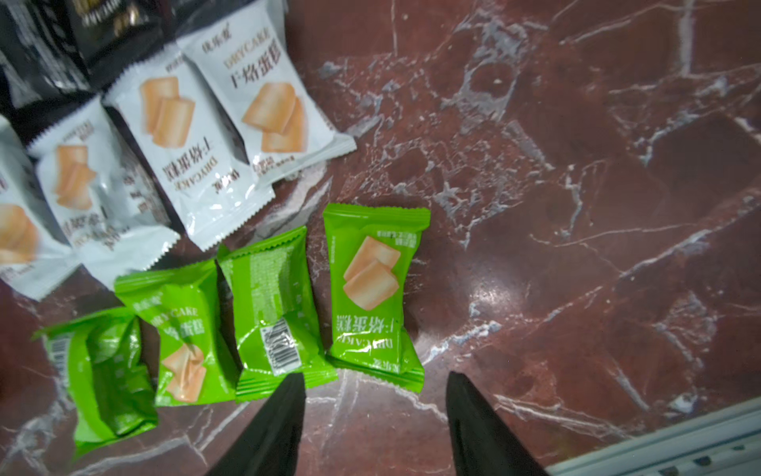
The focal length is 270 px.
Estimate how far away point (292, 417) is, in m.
0.083
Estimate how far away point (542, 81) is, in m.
0.131
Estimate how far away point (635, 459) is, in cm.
16.1
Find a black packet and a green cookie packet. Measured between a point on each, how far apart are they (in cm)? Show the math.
Black packet: at (107, 33), depth ≈ 13.1 cm
Green cookie packet: at (91, 346), depth ≈ 14.1 cm
Offset in the image plane ≈ 14.8 cm
Depth offset = 14.1 − 13.1 = 1.0 cm
Distance = √(offset in the image plane² + depth offset²) = √(14.8² + 1.0²) = 14.8 cm
